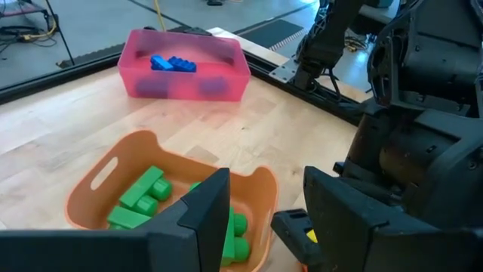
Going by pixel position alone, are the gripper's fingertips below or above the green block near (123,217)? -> above
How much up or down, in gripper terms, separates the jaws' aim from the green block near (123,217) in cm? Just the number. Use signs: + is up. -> -12.2
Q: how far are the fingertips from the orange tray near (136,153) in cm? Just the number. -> 26.6
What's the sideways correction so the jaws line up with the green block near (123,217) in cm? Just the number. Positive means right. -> -14.6
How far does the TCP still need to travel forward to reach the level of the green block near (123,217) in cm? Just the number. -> 13.0
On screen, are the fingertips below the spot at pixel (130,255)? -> no
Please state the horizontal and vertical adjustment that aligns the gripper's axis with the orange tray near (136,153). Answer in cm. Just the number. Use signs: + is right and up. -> (-15.4, -7.5)
